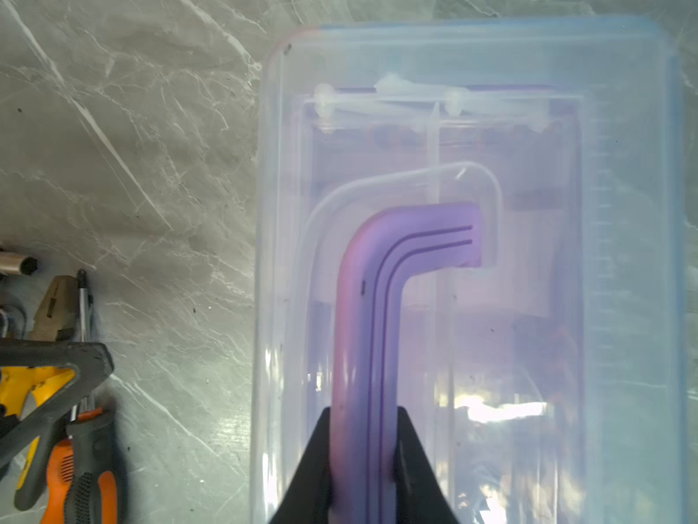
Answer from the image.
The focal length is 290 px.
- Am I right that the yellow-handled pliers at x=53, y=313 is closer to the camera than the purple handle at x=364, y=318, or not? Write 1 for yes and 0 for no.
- 0
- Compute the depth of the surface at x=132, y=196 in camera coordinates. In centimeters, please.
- 24.3 centimeters
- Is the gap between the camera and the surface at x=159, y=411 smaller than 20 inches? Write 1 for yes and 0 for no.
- 1
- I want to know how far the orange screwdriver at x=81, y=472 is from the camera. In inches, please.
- 8.6 inches
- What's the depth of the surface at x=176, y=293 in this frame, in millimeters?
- 237 millimeters
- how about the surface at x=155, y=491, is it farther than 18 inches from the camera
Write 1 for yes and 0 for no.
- 0
